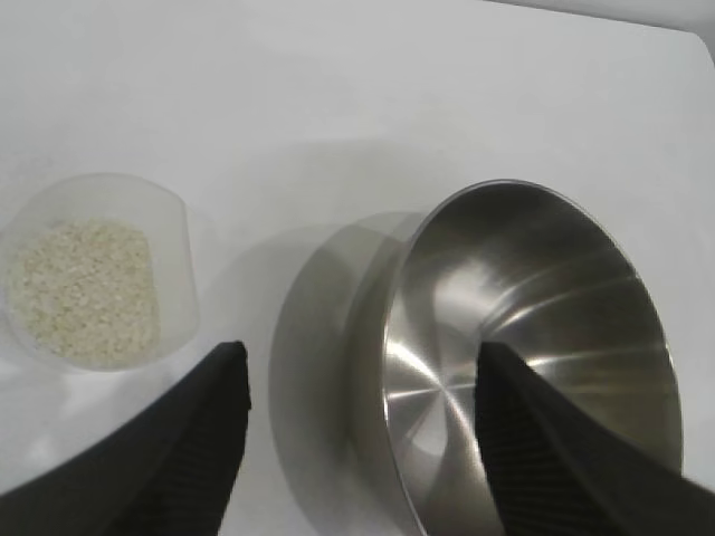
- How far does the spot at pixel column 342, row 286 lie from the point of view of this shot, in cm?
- 34.4 centimeters
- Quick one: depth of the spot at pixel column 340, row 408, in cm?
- 32.2 centimeters
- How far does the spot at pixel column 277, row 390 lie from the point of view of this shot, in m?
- 0.305 meters
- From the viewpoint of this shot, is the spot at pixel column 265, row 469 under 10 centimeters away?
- no
